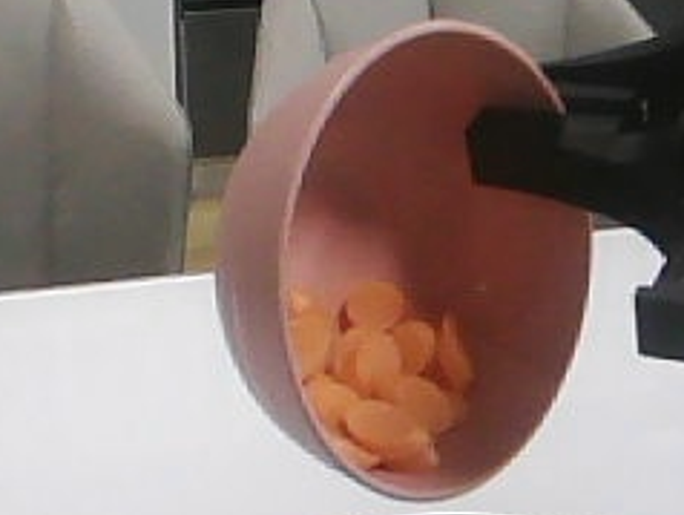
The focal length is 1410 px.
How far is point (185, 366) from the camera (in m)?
0.842
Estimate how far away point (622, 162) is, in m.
0.382
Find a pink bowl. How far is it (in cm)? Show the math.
Pixel: (354, 188)
Opposite edges: (350, 53), (462, 491)
Size in pixels = √((462 − 350)² + (491 − 53)²) = 452 px
Physical size ≈ 12.6 cm
Distance = focal length × physical size / size in pixels = 1410 × 12.6 / 452 = 39.3 cm
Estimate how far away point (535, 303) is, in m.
0.432
